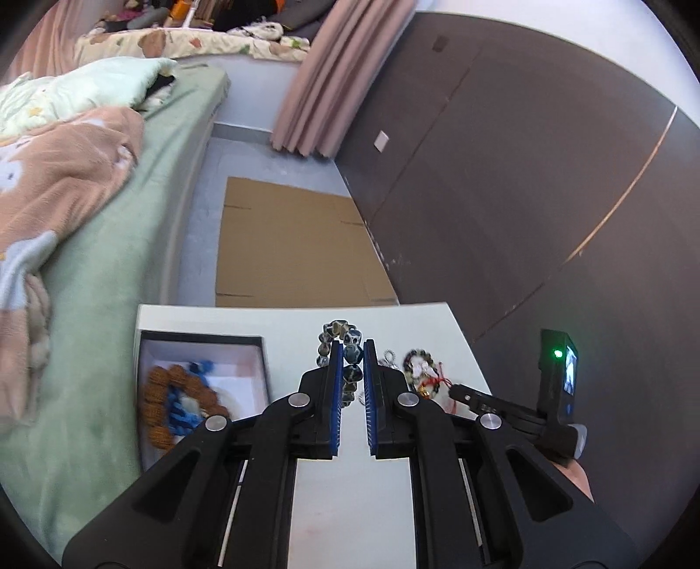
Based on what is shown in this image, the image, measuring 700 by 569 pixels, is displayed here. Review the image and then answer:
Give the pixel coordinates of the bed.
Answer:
(114, 280)

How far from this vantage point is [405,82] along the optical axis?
1.080 m

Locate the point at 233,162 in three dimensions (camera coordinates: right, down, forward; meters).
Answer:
(-0.628, -0.636, 1.253)

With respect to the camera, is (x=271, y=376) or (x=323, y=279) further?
(x=323, y=279)

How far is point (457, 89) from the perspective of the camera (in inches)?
32.04

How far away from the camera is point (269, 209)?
3.686 feet

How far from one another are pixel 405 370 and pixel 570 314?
20.63 inches

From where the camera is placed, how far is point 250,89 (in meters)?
1.183

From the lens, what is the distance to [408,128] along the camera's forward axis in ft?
3.533

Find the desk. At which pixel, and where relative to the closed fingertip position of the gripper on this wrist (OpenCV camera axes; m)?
(350, 504), offset (0.001, 0.178, 0.061)

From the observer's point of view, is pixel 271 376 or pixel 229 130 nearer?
pixel 271 376

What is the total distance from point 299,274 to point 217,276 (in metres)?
0.297

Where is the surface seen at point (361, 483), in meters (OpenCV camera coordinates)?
(0.011, 0.200, 0.210)

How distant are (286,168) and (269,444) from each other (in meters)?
1.563

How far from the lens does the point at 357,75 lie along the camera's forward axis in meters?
1.191

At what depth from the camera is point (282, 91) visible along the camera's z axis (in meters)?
1.263

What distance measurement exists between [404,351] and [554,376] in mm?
200

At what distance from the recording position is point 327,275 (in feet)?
3.360

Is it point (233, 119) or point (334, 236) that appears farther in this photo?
point (233, 119)

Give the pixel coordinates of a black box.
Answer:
(201, 339)
